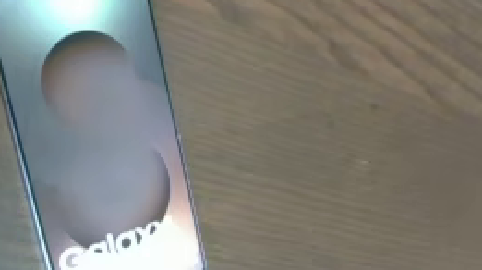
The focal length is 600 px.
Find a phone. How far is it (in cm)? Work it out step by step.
Position in the image: (69, 17)
Opposite edges: (19, 158), (174, 125)
Size in pixels = √((174 - 19)² + (158 - 125)²) = 158 px
Real size ≈ 7.6 cm
Depth = focal length × real size / size in pixels = 600 × 7.6 / 158 = 28.9 cm
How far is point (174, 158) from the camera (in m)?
0.298
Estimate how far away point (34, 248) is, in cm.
27.3
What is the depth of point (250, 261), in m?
0.336
